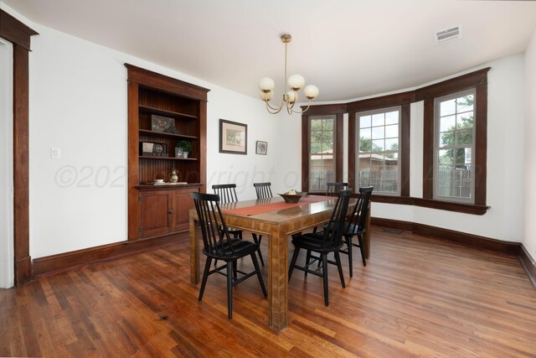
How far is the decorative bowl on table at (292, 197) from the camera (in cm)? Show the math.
Opposite edges: (283, 199), (305, 193)
True span ≈ 26.7 cm
Apparent span = √((305 − 283)² + (199 − 193)²) = 23 px
Focal length ≈ 240 px
Depth = focal length × true span / apparent span = 240 × 26.7 / 23 = 278.6 cm
